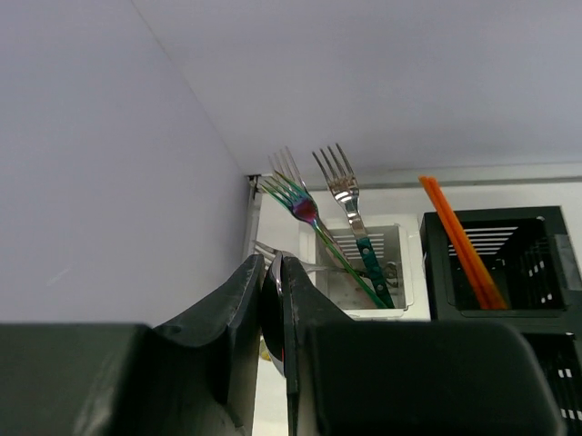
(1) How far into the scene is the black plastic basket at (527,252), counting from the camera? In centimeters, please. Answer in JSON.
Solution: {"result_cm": 31.2}
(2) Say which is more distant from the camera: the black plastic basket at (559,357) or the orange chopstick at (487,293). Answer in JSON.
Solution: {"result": "orange chopstick"}
